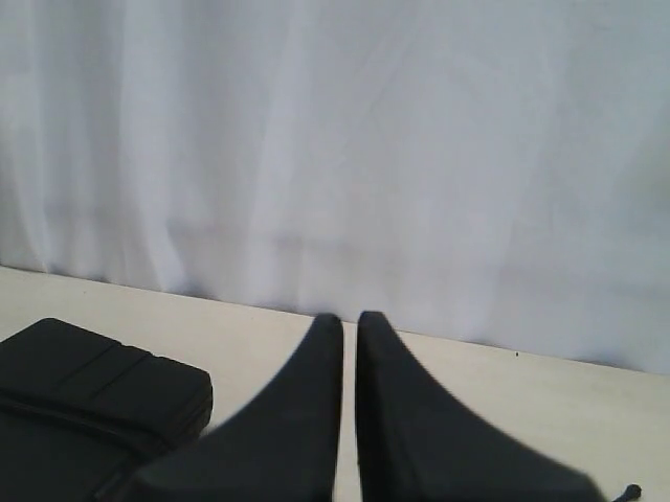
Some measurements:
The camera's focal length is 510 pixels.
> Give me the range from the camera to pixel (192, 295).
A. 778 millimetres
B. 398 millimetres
A
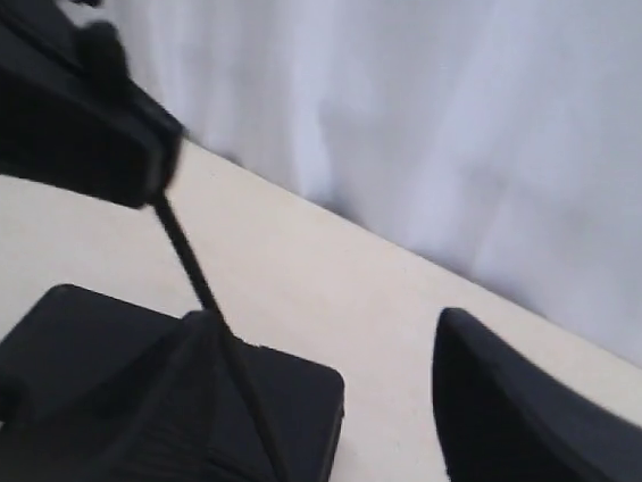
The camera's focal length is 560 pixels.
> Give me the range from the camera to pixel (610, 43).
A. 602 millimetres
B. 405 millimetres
B
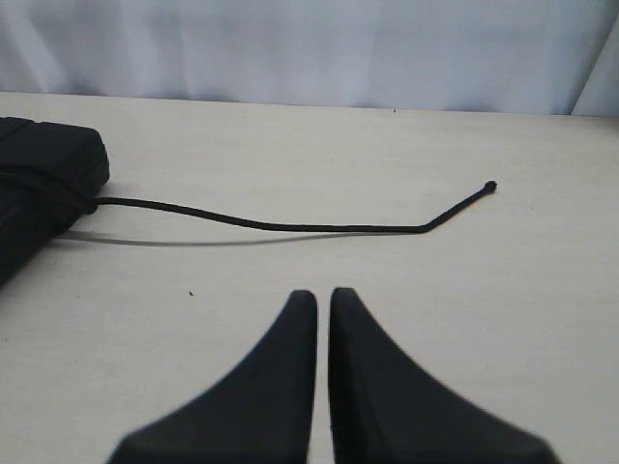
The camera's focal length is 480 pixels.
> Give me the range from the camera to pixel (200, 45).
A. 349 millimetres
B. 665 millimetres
B
